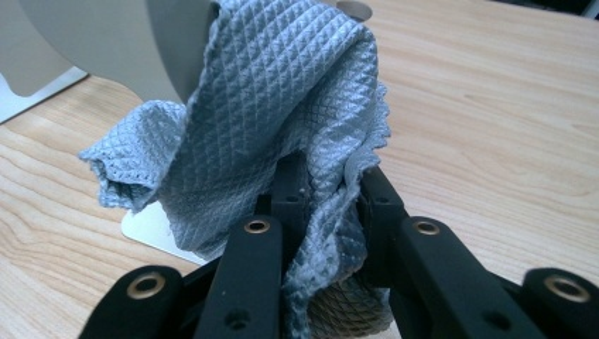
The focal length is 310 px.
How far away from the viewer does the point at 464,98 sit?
24.2cm

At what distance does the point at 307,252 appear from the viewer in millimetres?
77

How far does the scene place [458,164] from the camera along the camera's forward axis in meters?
0.20

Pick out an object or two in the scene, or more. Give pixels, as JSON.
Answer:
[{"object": "bunched blue-grey cloth", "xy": [281, 113]}]

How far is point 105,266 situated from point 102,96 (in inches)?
5.80

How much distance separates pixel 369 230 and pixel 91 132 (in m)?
0.23

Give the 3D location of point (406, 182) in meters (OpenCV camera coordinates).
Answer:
(0.069, 0.008, 0.195)

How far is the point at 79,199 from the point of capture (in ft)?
0.62

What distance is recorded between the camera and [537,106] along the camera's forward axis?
0.23 meters

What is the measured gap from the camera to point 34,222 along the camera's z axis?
0.18 m

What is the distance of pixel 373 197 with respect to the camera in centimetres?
8.2

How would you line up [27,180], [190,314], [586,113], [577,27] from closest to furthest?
[190,314]
[27,180]
[586,113]
[577,27]

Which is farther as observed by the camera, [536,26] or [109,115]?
[536,26]

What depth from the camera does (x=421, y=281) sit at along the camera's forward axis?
0.06 m

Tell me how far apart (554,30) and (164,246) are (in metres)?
0.39

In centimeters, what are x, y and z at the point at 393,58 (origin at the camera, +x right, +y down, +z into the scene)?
(8.5, -10.0, 27.3)

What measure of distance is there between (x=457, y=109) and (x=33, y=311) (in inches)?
11.48

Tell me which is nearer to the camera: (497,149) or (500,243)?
(500,243)
